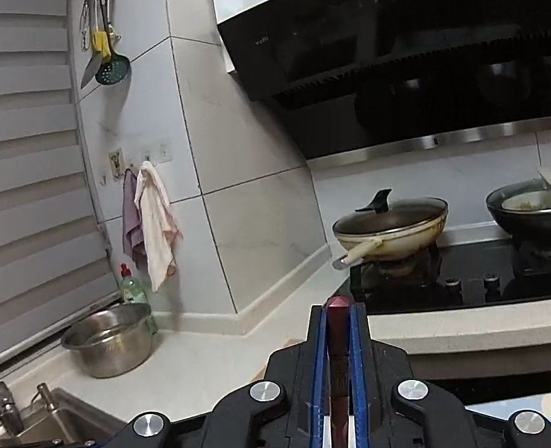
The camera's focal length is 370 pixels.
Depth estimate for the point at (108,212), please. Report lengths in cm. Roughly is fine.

109

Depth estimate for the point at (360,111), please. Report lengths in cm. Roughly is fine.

107

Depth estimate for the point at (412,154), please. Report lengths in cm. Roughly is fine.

115

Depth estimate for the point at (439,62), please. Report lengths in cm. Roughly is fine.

86

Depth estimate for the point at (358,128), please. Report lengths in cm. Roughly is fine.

111

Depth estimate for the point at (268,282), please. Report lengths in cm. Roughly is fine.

105

